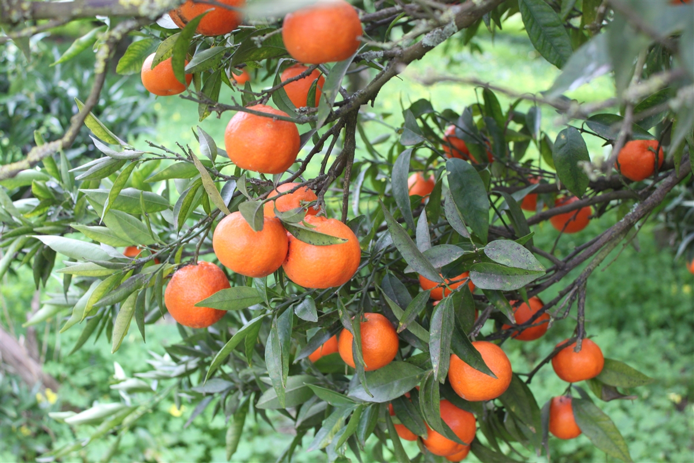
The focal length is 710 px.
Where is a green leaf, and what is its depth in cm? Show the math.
Position in the image: (441, 338)
Edge pixels: (438, 381), (444, 298)
Size in pixels = √((444 − 438)² + (381 − 298)²) = 83 px
True size ≈ 7.3 cm
Depth = focal length × true size ÷ size in pixels = 710 × 7.3 ÷ 83 = 62.4 cm
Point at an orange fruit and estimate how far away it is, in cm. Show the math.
Position in the image: (323, 257)
Edge pixels: (288, 277), (356, 236)
Size in pixels = √((356 − 288)² + (277 − 236)²) = 79 px
True size ≈ 6.5 cm
Depth = focal length × true size ÷ size in pixels = 710 × 6.5 ÷ 79 = 58.4 cm
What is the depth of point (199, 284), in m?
0.69
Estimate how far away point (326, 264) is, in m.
0.57
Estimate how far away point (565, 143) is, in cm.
75.0
